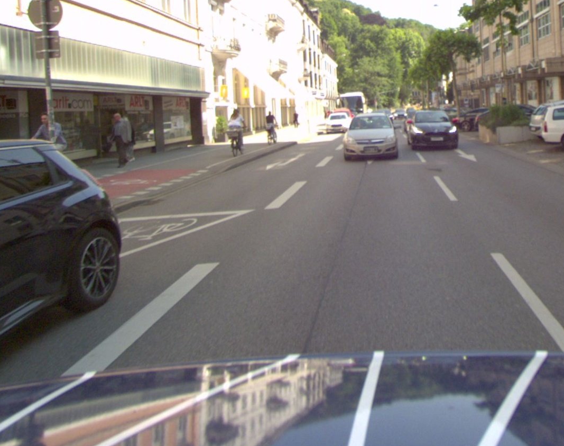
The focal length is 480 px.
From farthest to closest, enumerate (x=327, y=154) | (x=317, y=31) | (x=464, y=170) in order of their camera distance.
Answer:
(x=317, y=31) → (x=327, y=154) → (x=464, y=170)

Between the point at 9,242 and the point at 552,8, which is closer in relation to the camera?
the point at 9,242

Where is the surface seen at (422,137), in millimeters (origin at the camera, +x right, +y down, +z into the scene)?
(5286, -3086, 17249)

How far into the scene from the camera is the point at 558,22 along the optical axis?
29.3 m

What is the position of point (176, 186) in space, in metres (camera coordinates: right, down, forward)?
(-2.58, -1.01, 13.32)

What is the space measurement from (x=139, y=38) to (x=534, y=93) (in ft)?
111

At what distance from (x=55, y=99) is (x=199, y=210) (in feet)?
29.5

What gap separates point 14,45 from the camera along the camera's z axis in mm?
14131

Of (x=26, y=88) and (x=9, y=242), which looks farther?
(x=26, y=88)

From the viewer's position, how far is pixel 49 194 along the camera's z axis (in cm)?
438

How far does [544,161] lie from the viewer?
12.9 metres

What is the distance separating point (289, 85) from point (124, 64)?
29.0 metres

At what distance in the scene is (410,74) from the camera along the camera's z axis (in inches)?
2445

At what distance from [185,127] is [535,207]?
66.7 ft

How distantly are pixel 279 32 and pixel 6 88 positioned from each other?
35.2 metres

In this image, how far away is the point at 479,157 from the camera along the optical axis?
573 inches

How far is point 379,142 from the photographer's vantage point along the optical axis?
14.1m

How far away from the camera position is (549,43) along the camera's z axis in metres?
32.0

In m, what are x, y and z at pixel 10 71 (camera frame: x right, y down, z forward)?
(-7.12, -4.15, 14.07)

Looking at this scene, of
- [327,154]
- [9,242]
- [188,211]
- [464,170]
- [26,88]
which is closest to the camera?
[9,242]

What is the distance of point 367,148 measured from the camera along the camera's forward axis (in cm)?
1418

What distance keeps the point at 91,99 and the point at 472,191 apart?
13814mm

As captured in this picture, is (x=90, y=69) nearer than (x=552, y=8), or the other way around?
(x=90, y=69)
